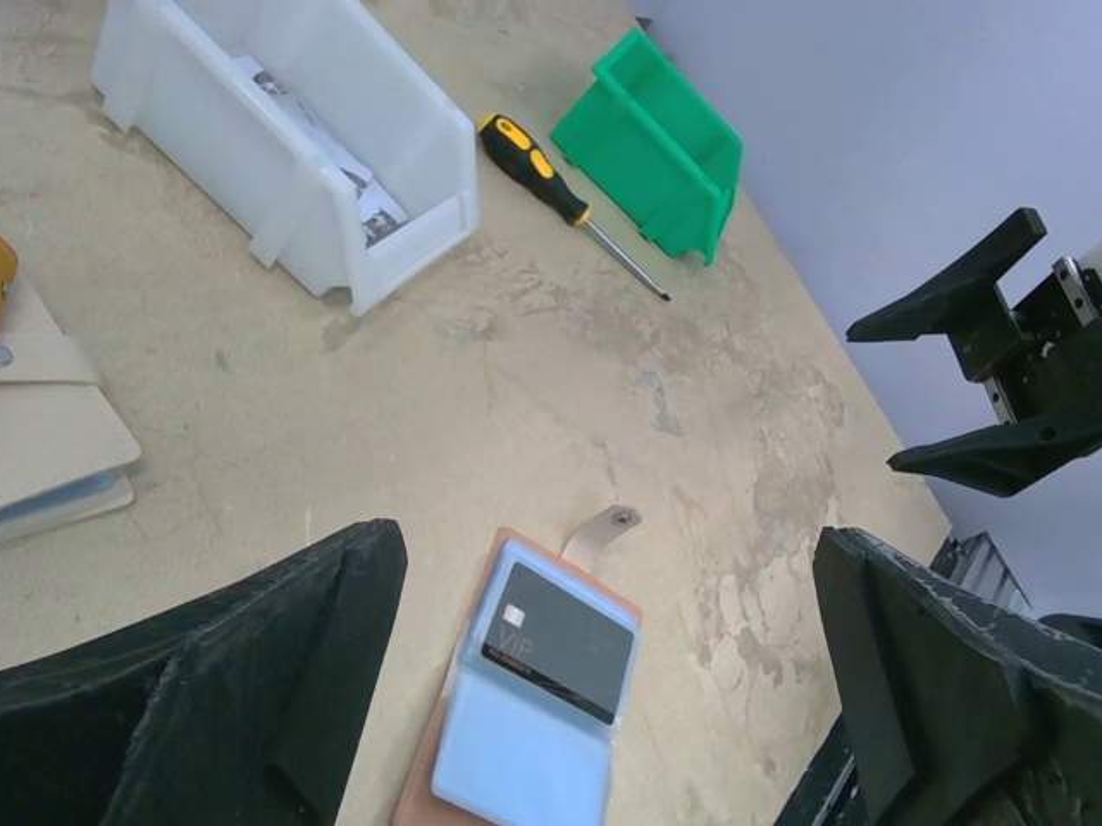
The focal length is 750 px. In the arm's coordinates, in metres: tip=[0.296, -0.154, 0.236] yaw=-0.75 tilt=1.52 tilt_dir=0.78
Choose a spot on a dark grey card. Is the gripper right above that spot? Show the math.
Dark grey card: pixel (557, 641)
Going straight down, the gripper lands at: (258, 758)
Gap right in the image ≈ 0.123 m
Gap up in the image ≈ 0.075 m
Image right, in the arm's axes = (cos(yaw), sin(yaw)) = (cos(-0.75), sin(-0.75)) = (0.732, -0.682)
Image up, in the arm's axes = (-sin(yaw), cos(yaw)) = (0.682, 0.732)
Move = gap right × image right + gap up × image up = 0.123 × (0.732, -0.682) + 0.075 × (0.682, 0.732) = (0.141, -0.029) m
New position = tip + move = (0.296, -0.154) + (0.141, -0.029) = (0.437, -0.183) m
Length of the move = √(0.141² + (-0.029)²) = 0.144 m
Lined up (within 0.02 m)? 0.144 ≥ 0.02, so no
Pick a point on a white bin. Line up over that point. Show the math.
White bin: pixel (176, 90)
Going straight down, the gripper lands at: (258, 758)
Gap right in the image ≈ -0.137 m
Gap up in the image ≈ 0.259 m
Image right, in the arm's axes = (cos(yaw), sin(yaw)) = (cos(-0.75), sin(-0.75)) = (0.732, -0.682)
Image up, in the arm's axes = (-sin(yaw), cos(yaw)) = (0.682, 0.732)
Move = gap right × image right + gap up × image up = -0.137 × (0.732, -0.682) + 0.259 × (0.682, 0.732) = (0.076, 0.283) m
New position = tip + move = (0.296, -0.154) + (0.076, 0.283) = (0.372, 0.129) m
Length of the move = √(0.076² + 0.283²) = 0.293 m
Lined up to begin with (within 0.02 m)? 0.293 ≥ 0.02, so no
